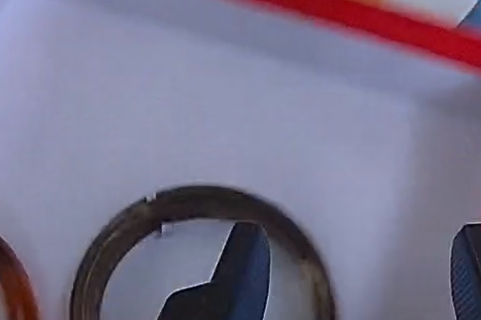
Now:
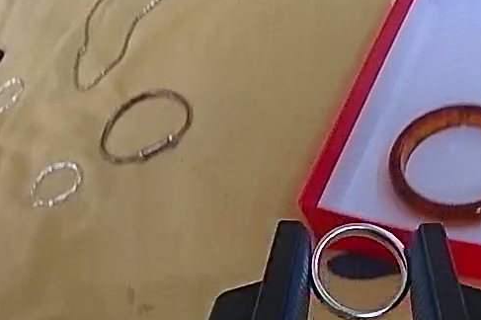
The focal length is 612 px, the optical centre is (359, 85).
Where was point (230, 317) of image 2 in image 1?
on the gripper
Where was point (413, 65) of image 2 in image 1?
out of view
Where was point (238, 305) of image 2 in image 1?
on the gripper
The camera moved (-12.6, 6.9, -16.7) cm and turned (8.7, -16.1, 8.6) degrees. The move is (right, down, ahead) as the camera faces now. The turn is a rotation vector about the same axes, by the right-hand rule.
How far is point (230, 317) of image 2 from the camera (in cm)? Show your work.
Same point in image 1: it moves with the camera, so can't triangulate
Depth by eye ≈ 9.0 cm
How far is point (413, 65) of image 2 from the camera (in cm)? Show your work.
Same point in image 1: out of view, so can't triangulate
Depth by eye ≈ 38.7 cm
